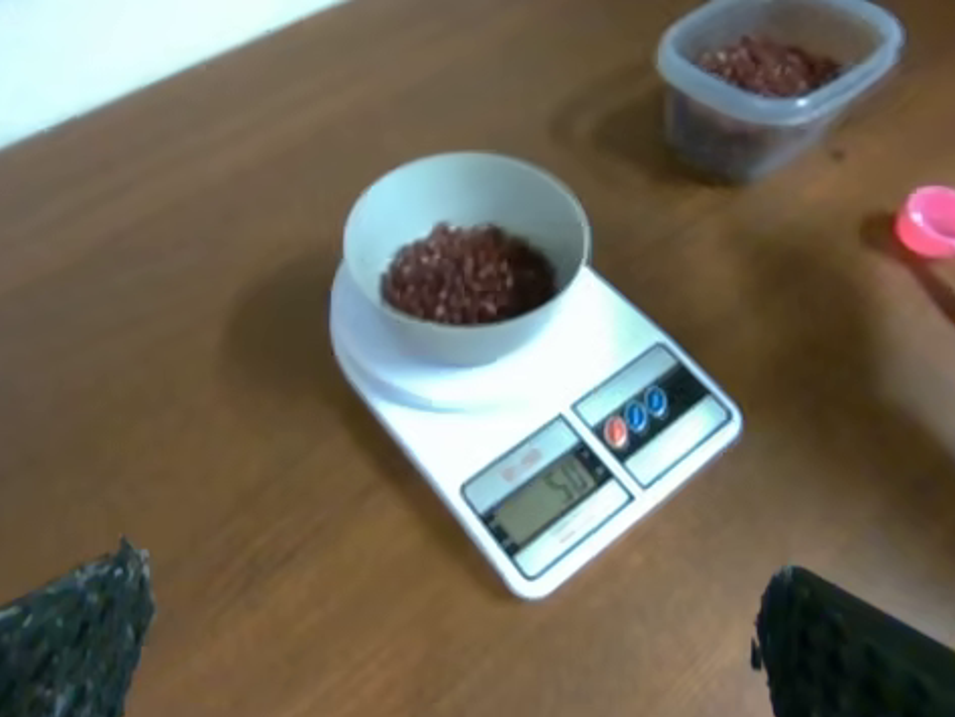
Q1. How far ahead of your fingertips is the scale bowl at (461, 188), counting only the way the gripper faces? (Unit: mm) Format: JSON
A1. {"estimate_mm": 300}

